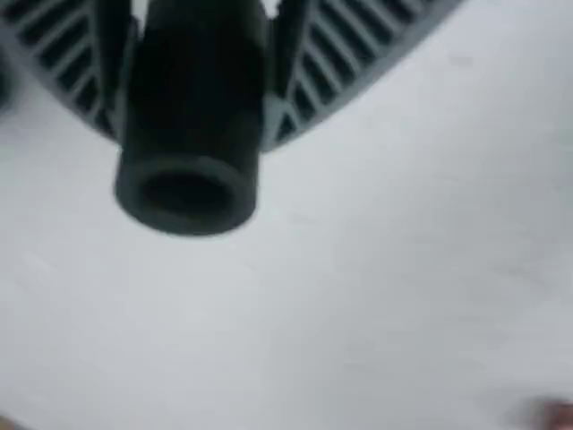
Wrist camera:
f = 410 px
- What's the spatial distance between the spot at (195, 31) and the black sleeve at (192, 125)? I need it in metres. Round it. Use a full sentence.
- A straight line from the spot at (195, 31) to the black sleeve at (192, 125) would be 0.03 metres long.
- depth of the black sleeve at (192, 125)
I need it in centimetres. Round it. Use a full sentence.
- The range from the camera to the black sleeve at (192, 125) is 11 centimetres.
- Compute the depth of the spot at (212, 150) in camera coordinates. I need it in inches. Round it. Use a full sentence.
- From the viewpoint of this photo, the spot at (212, 150) is 4 inches away.
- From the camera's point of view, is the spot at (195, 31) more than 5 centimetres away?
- yes
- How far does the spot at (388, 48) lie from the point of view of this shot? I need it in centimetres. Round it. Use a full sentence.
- The estimated depth of the spot at (388, 48) from the camera is 10 centimetres.
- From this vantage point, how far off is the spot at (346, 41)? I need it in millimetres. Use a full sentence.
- From the lens, the spot at (346, 41) is about 98 millimetres away.
